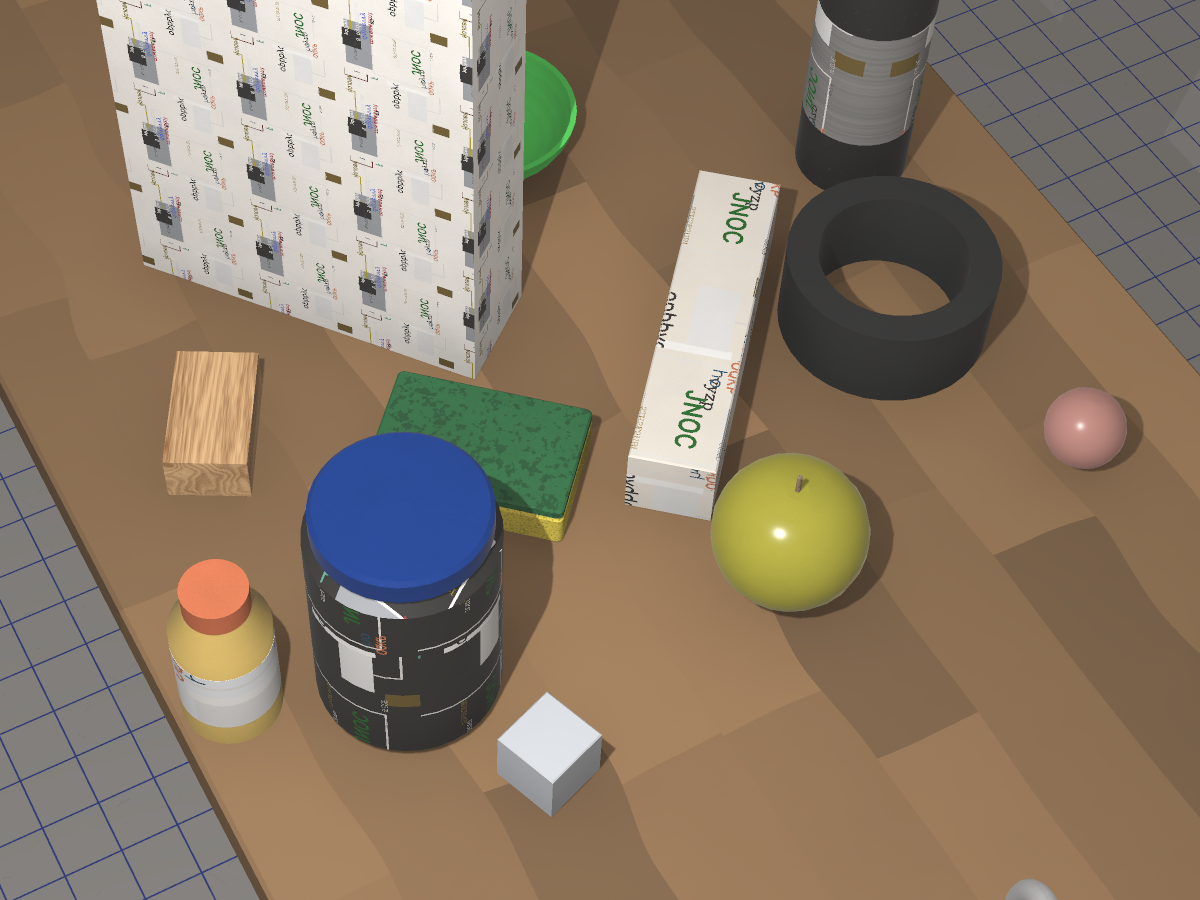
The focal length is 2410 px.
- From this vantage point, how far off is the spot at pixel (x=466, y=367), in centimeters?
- Somewhere near 119.4 cm.
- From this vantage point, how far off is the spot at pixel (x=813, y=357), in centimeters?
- Somewhere near 120.1 cm.
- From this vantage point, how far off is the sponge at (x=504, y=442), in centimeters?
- Somewhere near 114.6 cm.
